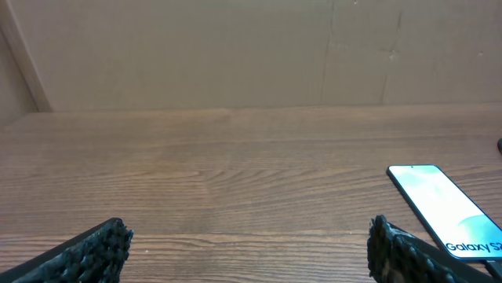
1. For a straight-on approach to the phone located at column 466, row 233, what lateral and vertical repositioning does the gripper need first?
9.4 inches right; 5.6 inches down.
